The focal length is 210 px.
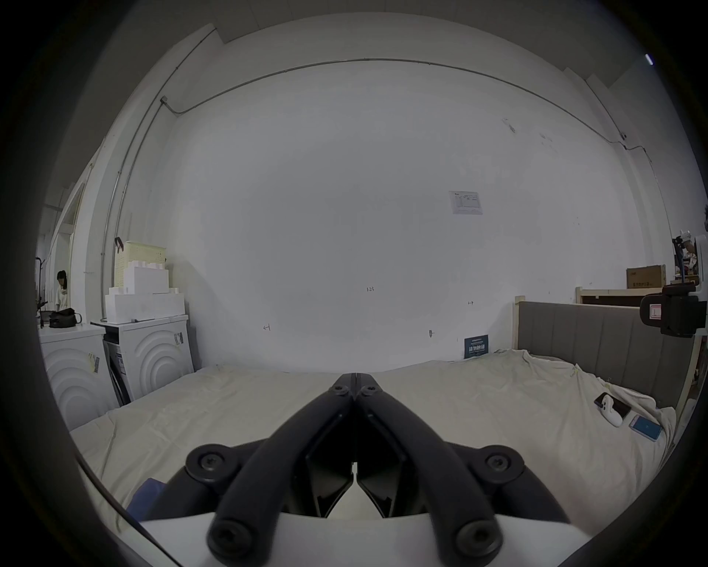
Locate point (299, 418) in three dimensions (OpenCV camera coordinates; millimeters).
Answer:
(-21, 52, 68)

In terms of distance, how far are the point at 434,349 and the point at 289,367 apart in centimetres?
87.1

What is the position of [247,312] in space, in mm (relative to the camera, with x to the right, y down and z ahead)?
(-669, 175, 1197)

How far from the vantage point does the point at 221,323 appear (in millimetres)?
1205

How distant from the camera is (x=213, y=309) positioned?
121.2 cm

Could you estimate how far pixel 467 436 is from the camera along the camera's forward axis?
17.44 inches

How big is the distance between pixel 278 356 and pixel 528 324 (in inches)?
58.84

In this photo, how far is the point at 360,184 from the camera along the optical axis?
119.4 centimetres

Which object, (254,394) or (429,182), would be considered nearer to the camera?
(254,394)

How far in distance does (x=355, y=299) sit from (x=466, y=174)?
3.649 ft

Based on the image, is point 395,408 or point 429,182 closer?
point 395,408

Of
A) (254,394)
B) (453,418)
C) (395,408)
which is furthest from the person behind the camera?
(254,394)

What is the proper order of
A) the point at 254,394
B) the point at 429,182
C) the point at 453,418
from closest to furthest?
the point at 453,418 < the point at 254,394 < the point at 429,182

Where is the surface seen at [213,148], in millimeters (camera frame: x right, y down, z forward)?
(-1212, -1160, 1273)

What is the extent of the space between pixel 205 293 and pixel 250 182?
834 millimetres

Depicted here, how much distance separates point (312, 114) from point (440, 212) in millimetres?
1198

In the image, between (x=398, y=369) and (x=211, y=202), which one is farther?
(x=211, y=202)

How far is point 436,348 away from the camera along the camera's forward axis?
1.13 m

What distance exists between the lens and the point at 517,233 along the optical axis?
3.670 ft

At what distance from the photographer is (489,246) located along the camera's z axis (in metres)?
1.13

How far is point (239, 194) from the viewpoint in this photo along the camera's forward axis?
48.54 inches

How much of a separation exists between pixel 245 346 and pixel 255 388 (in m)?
0.42

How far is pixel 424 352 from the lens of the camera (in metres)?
1.14
